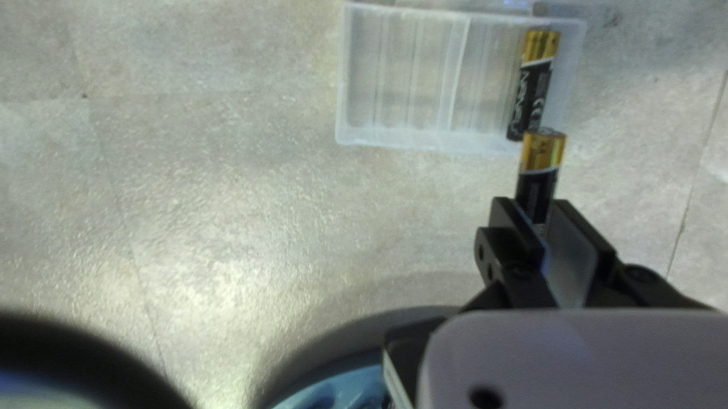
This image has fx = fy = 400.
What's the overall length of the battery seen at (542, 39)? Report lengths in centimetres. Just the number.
4.3
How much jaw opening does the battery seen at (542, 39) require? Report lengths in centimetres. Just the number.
1.3
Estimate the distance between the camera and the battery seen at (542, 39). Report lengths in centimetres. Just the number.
16.9
